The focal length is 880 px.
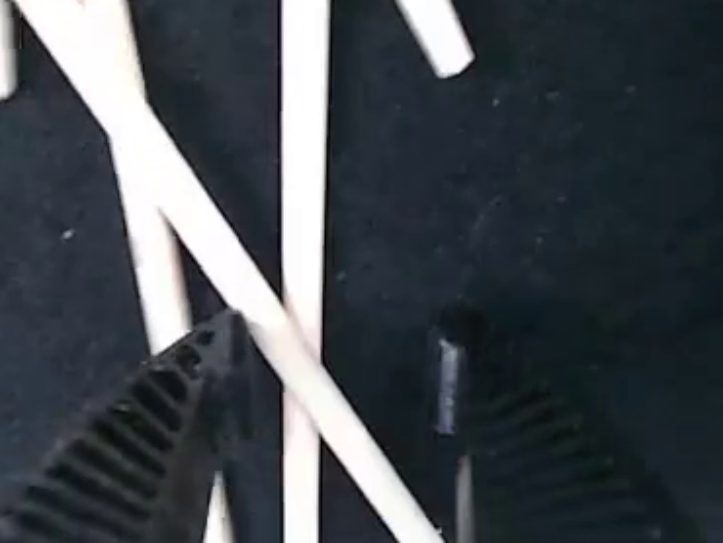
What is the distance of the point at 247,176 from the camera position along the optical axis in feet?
0.400

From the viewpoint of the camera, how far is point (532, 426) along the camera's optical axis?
0.105 m

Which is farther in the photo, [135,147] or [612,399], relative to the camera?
[612,399]

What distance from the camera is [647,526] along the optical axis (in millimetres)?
92

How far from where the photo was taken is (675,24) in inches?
4.61

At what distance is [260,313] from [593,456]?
0.051 metres

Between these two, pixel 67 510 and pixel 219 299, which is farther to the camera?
pixel 219 299

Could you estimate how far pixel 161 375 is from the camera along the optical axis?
11.3 cm

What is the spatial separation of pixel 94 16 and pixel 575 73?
0.063 m

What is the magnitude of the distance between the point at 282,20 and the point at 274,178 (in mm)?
22

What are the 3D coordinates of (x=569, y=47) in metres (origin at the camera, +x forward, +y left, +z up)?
(0.117, -0.027, 0.030)

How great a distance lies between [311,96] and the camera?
116 mm

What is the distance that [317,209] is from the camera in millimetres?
123

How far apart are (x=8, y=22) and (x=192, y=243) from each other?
3.7 centimetres

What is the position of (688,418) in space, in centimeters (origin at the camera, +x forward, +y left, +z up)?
(14.8, -5.3, -2.4)

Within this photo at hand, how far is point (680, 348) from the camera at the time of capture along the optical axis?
0.463ft

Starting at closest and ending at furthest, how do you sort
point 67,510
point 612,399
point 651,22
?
point 67,510 < point 651,22 < point 612,399

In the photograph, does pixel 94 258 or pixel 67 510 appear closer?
pixel 67 510

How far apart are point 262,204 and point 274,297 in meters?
0.014

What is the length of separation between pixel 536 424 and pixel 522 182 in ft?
0.120

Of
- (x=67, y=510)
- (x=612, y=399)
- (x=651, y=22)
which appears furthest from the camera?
(x=612, y=399)

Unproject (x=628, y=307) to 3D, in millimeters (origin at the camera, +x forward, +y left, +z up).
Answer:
(137, -40, -5)

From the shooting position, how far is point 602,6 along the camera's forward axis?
0.115m
